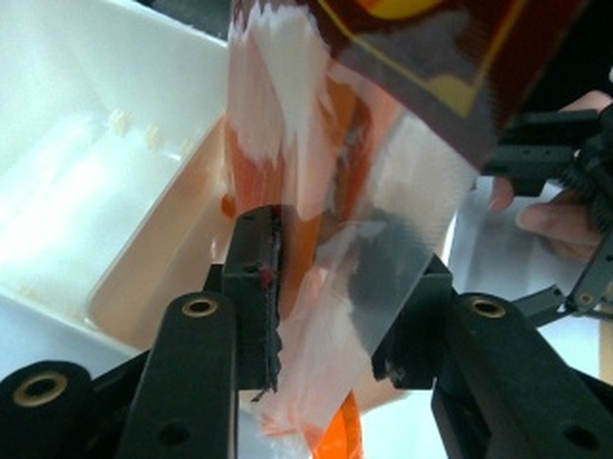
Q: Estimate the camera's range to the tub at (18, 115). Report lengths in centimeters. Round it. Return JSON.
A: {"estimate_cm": 22}
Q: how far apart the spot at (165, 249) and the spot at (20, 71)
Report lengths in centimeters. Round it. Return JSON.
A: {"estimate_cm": 12}
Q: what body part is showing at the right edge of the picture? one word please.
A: hand
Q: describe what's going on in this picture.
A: a black two-jaw gripper is around a crinkly, see-through plastic bag with some orange and dark brown on it. pale trays or tubs sit behind it on the left. on the right, a hand is next to another black device.
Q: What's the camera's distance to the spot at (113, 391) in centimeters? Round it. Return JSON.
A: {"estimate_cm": 6}
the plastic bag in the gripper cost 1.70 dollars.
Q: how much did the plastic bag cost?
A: the plastic bag cost 1.70 dollars.
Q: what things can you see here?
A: a black gripper, a clear plastic bag with orange and brown parts, pale plastic trays, and part of someone's hand.
